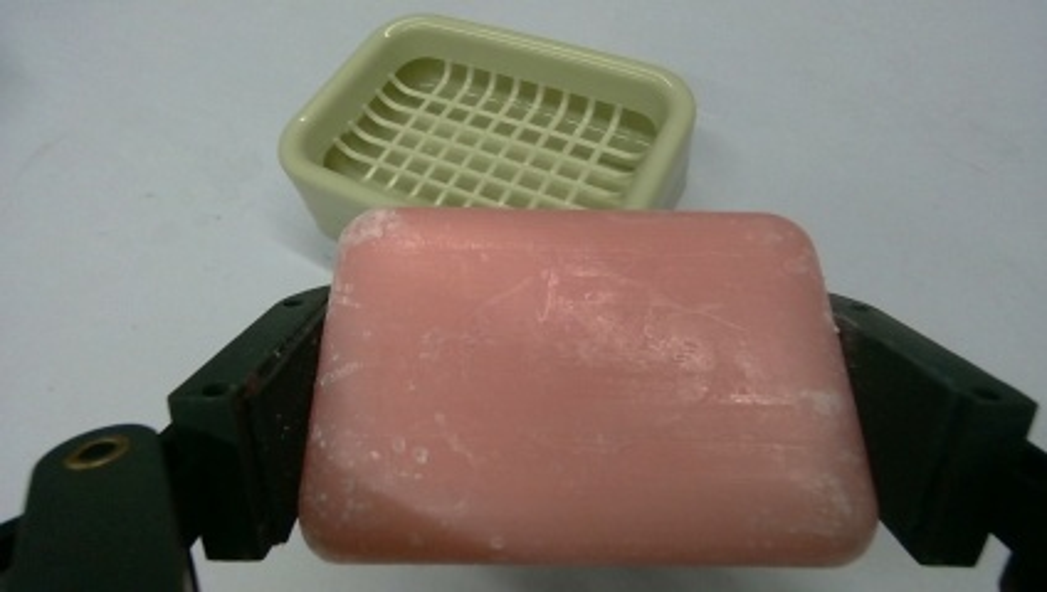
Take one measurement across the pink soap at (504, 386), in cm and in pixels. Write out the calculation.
True span ≈ 7.0 cm
Endpoints: (318, 384), (847, 390)
Apparent span = √((847 − 318)² + (390 − 384)²) = 529 px
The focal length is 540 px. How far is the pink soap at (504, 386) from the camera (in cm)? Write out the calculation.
Distance from the camera = focal length × true span / apparent span = 540 × 7.0 / 529 = 7.1 cm
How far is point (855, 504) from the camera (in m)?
0.06
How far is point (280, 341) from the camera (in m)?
0.07
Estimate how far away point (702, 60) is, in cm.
21.6
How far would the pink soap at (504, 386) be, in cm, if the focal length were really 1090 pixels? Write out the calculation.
Distance from the camera = focal length × true span / apparent span = 1090 × 7.0 / 529 = 14.4 cm
